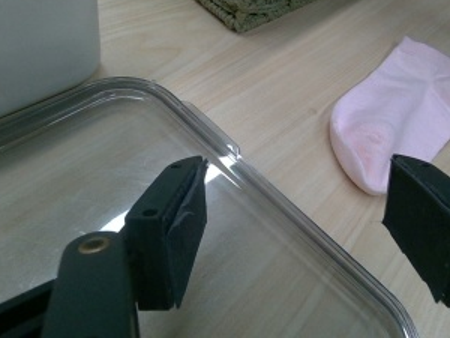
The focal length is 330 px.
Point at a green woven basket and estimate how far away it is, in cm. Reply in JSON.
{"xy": [248, 0], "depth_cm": 21.0}
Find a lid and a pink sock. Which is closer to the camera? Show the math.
Lid: at (51, 169), depth ≈ 14.1 cm
Pink sock: at (401, 113), depth ≈ 23.2 cm
Depths: 14.1 < 23.2
Closer to the camera: lid
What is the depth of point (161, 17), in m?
0.217
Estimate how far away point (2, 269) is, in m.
0.117
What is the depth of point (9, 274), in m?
0.117
